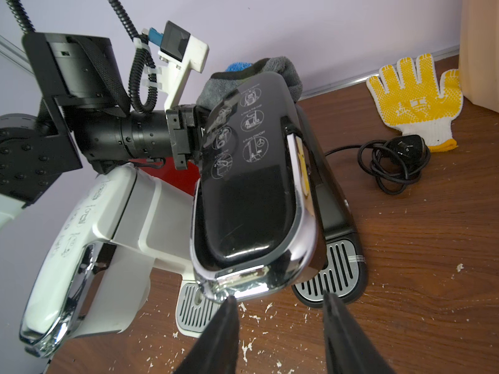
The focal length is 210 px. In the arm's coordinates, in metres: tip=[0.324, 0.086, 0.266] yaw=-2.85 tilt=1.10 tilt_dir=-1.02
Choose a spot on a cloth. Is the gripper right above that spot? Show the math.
Cloth: at (223, 82)
Where the gripper would land: (357, 325)
Offset right in the image ≈ -0.071 m
Offset up in the image ≈ 0.223 m
Image right, in the arm's axes = (cos(yaw), sin(yaw)) = (cos(-2.85), sin(-2.85)) = (-0.958, -0.287)
Image up, in the arm's axes = (-sin(yaw), cos(yaw)) = (0.287, -0.958)
Move = offset right · image right + offset up · image up = -0.071 · (-0.958, -0.287) + 0.223 · (0.287, -0.958) = (0.132, -0.193) m
New position = tip + move = (0.324, 0.086) + (0.132, -0.193) = (0.456, -0.107) m
Distance to move = √(0.132² + (-0.193)²) = 0.234 m
Lined up (within 0.02 m)? 0.234 ≥ 0.02, so no
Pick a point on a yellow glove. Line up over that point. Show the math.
Yellow glove: at (418, 109)
Where the gripper would land: (357, 325)
Offset right in the image ≈ 0.167 m
Offset up in the image ≈ 0.302 m
Image right, in the arm's axes = (cos(yaw), sin(yaw)) = (cos(-2.85), sin(-2.85)) = (-0.958, -0.287)
Image up, in the arm's axes = (-sin(yaw), cos(yaw)) = (0.287, -0.958)
Move = offset right · image right + offset up · image up = 0.167 · (-0.958, -0.287) + 0.302 · (0.287, -0.958) = (-0.073, -0.337) m
New position = tip + move = (0.324, 0.086) + (-0.073, -0.337) = (0.251, -0.251) m
Distance to move = √((-0.073)² + (-0.337)²) = 0.345 m
Already lined up (within 0.02 m)? 0.345 ≥ 0.02, so no
